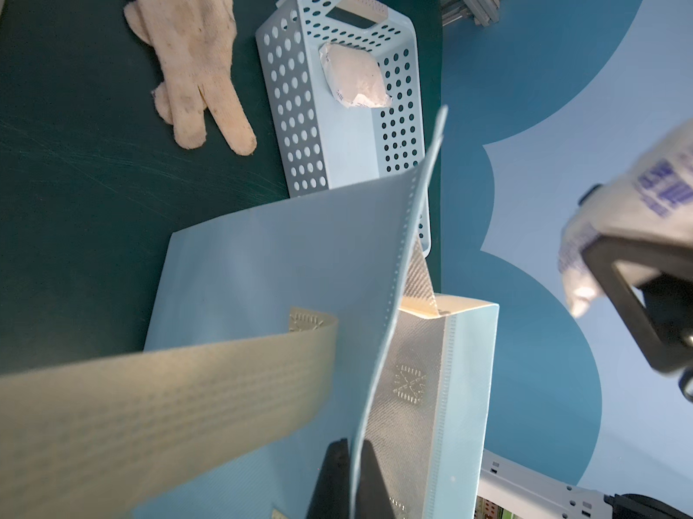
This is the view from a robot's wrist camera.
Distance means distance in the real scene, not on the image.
(1) How far is it from pixel (547, 203) over to pixel (412, 235)?
Solution: 62.6 cm
(2) How far away does pixel (558, 195) sit from the point where this was shot?
Solution: 56.7 cm
(3) Report the depth value at pixel (607, 288).
Solution: 15.2 cm
